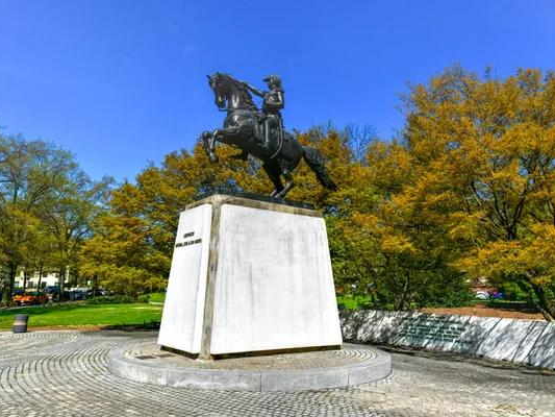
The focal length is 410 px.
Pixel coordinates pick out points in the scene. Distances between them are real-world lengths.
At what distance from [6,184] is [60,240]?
999 centimetres

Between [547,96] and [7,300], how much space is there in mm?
40961

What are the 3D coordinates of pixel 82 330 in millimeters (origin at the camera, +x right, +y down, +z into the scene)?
(-8413, 5282, 17560)

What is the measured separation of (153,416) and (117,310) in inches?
1143

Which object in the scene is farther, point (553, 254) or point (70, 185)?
point (70, 185)

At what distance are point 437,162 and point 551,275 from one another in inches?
168

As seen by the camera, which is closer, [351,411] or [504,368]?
[351,411]

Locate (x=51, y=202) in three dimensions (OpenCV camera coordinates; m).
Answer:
(-20.20, -0.52, 36.30)

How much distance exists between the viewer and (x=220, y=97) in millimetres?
10265

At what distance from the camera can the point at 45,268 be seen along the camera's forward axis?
4756 centimetres

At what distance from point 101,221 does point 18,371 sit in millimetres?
11708

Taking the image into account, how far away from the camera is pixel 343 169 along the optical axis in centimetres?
1802

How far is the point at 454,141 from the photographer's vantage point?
12886 mm

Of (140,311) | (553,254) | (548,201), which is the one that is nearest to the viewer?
(553,254)

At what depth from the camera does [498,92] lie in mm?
13334

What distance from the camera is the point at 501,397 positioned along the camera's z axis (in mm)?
6704

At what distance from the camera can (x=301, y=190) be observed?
56.2 feet

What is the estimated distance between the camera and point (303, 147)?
1127 cm

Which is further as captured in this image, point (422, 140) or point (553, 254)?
point (422, 140)

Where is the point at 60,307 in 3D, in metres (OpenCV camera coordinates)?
(-19.10, 8.67, 35.81)

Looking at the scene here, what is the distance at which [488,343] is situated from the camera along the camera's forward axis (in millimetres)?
12302

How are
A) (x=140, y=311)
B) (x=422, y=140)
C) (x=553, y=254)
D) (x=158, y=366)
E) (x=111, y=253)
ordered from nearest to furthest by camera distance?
(x=158, y=366)
(x=553, y=254)
(x=422, y=140)
(x=111, y=253)
(x=140, y=311)

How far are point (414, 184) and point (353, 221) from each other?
2626 mm
